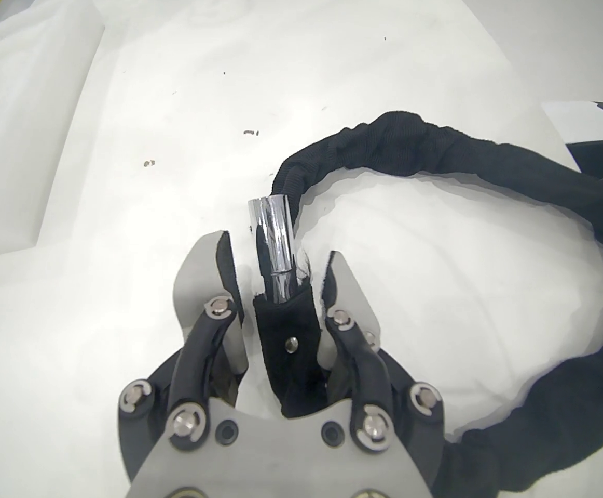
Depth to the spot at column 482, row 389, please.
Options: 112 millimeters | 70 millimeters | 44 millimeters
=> 112 millimeters
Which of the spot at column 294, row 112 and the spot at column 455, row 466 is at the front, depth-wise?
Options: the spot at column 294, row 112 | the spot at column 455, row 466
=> the spot at column 455, row 466
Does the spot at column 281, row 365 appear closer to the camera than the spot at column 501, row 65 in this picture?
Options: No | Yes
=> Yes
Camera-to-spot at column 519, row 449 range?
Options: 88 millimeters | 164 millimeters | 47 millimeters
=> 88 millimeters
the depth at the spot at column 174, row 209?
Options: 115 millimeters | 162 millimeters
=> 162 millimeters
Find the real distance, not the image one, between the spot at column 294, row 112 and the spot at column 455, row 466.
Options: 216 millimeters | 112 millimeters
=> 216 millimeters
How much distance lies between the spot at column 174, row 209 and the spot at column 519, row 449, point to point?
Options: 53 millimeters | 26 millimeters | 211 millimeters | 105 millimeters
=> 211 millimeters
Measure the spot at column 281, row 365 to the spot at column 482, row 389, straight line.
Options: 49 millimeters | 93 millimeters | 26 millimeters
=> 93 millimeters
